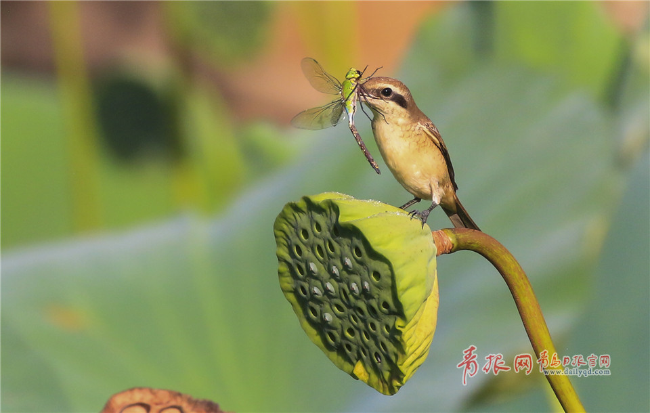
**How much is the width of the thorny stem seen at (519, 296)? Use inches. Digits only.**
0.5

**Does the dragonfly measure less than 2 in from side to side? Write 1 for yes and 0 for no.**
0

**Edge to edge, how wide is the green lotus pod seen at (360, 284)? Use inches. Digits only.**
4.9

